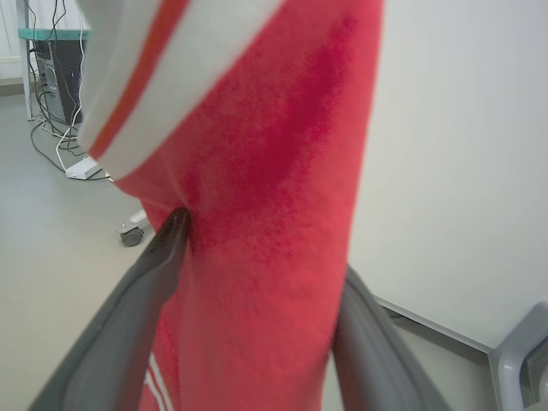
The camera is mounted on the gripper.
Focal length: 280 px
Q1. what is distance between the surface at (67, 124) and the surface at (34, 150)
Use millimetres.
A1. 330 millimetres.

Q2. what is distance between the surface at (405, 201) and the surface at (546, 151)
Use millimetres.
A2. 216 millimetres.

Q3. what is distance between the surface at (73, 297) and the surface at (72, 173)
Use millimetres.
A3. 668 millimetres.

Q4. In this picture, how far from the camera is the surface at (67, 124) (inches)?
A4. 57.7 inches.

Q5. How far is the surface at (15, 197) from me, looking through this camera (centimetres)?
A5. 90.1 centimetres.

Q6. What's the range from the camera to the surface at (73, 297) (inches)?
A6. 24.7 inches.

